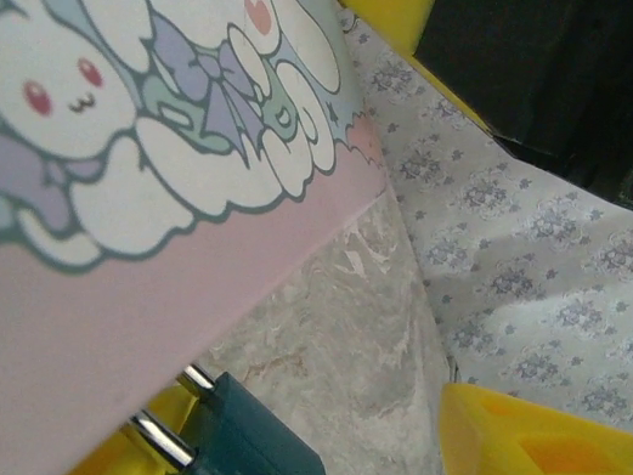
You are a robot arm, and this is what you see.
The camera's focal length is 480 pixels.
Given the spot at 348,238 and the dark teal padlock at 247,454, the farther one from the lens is the spot at 348,238.
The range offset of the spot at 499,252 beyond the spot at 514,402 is 20 inches.
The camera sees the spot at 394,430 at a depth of 11 inches.
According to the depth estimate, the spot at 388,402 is 11 inches from the camera.
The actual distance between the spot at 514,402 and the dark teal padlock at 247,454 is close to 2 inches.
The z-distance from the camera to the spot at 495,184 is 23 inches.
